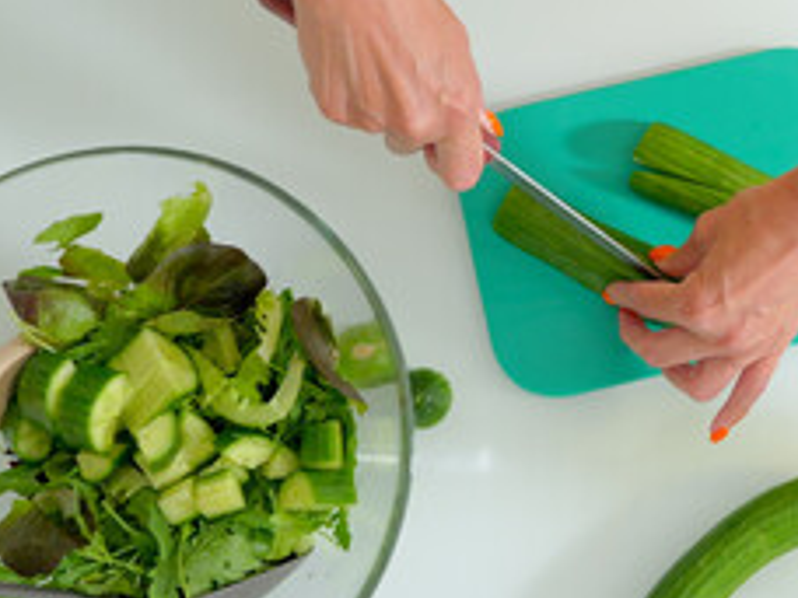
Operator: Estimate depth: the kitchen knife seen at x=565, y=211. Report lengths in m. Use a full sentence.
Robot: Seen from the camera, the kitchen knife seen at x=565, y=211 lies at a depth of 1.003 m.
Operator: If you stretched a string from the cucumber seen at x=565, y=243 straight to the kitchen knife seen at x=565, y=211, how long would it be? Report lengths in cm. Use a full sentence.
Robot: The real-world distance between the cucumber seen at x=565, y=243 and the kitchen knife seen at x=565, y=211 is approximately 3.1 cm.
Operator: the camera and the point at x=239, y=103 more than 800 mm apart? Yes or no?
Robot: Yes.
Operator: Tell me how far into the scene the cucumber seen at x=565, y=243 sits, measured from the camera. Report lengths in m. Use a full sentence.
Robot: Looking through the camera, the cucumber seen at x=565, y=243 is about 1.030 m away.
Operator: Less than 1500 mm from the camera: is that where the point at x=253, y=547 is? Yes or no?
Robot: Yes.
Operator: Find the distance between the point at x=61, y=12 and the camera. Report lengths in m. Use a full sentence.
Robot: The point at x=61, y=12 sits 1.052 m from the camera.
